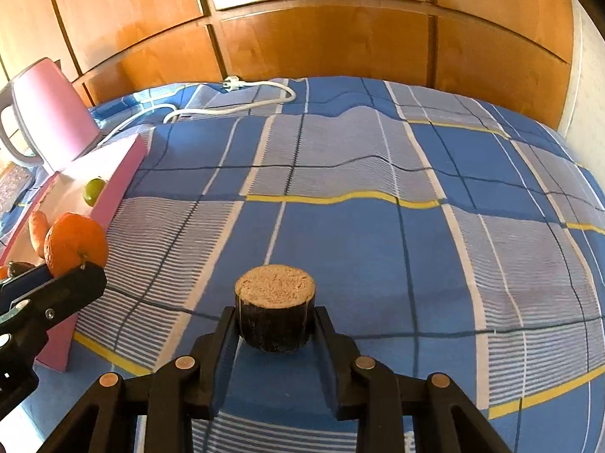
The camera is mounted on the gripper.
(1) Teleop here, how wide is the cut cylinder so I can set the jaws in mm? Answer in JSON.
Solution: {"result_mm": 32}
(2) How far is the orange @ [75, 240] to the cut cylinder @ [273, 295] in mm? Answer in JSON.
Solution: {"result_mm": 100}
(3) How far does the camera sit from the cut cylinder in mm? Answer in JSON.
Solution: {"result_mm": 102}
